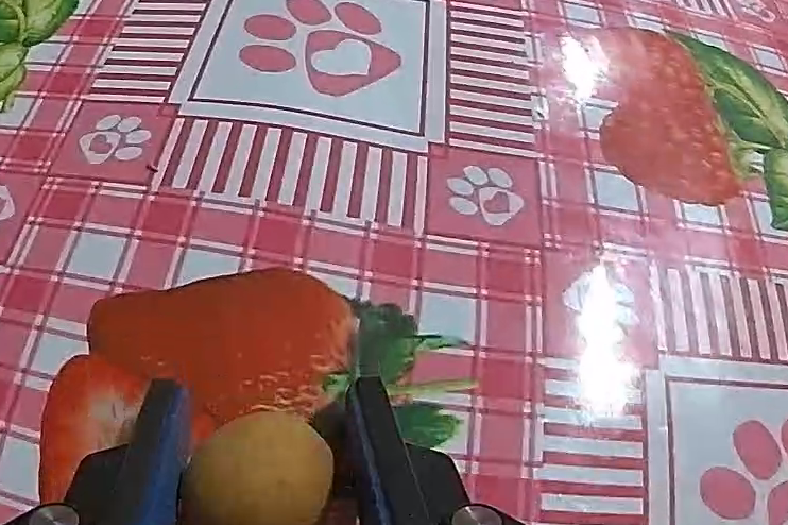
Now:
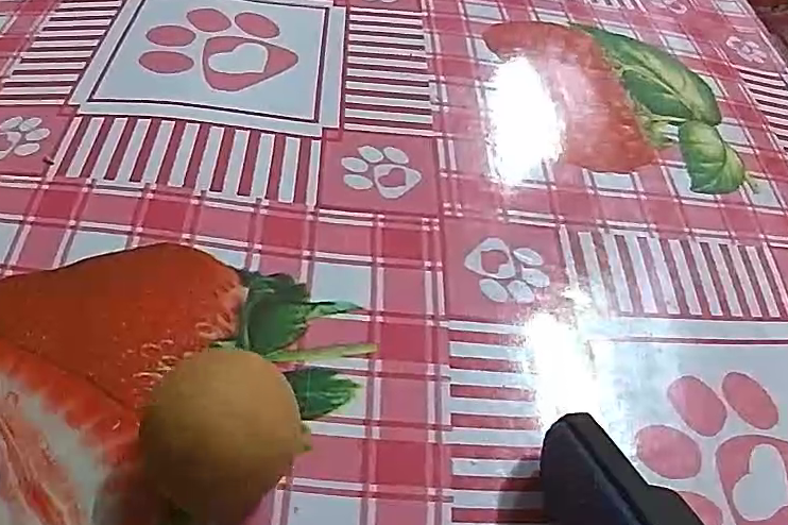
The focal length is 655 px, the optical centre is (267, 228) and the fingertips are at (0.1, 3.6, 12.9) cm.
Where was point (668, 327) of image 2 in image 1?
[739, 371]
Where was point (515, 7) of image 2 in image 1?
[612, 9]
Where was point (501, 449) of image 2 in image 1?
[584, 485]
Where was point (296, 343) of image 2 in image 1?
[405, 377]
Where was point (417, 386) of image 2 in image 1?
[514, 423]
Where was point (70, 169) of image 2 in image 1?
[176, 179]
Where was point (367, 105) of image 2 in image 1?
[472, 119]
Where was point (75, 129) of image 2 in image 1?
[178, 132]
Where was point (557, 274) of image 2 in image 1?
[645, 313]
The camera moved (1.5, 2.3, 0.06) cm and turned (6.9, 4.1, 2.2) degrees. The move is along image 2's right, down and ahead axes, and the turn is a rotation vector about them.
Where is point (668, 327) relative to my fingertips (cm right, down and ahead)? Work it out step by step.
Match in image 1: (739, 371)
Lens distortion: too large to triangulate
Depth by eye ≈ 12.8 cm
Right of the camera ≈ 9.1 cm
Down from the camera ≈ 2.3 cm
From the fingertips = (right, down, depth) − fingertips = (9.1, 2.3, 12.8) − (0.1, 3.6, 12.9) = (9.0, -1.3, -0.1) cm
Is that point where the fingertips would close? no
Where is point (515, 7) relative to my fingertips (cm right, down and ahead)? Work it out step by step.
Match in image 1: (612, 9)
Lens distortion: too large to triangulate
Depth by eye ≈ 21.7 cm
Right of the camera ≈ 9.1 cm
Down from the camera ≈ -8.0 cm
From the fingertips = (right, down, depth) − fingertips = (9.1, -8.0, 21.7) − (0.1, 3.6, 12.9) = (9.0, -11.6, 8.8) cm
Is that point where the fingertips would close? no
